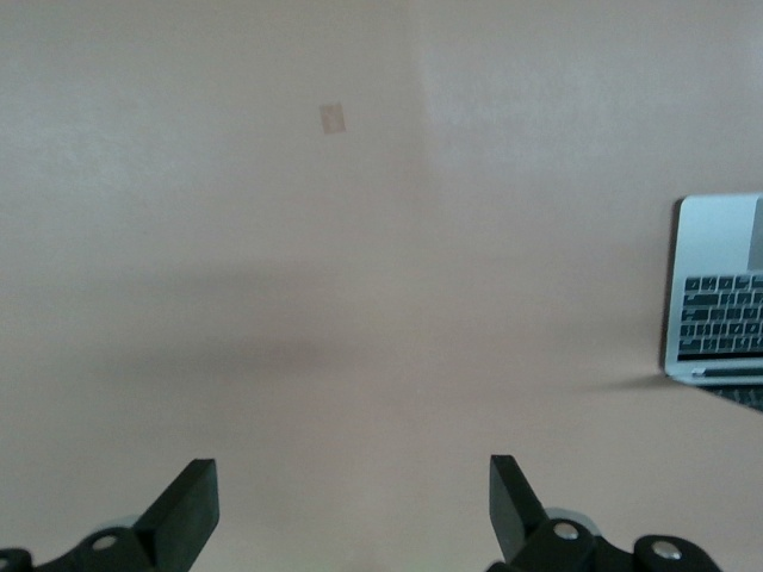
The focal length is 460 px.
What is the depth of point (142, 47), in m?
0.48
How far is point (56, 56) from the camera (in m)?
0.48
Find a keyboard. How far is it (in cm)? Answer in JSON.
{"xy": [721, 312], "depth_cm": 53.6}
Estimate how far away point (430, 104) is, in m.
0.49
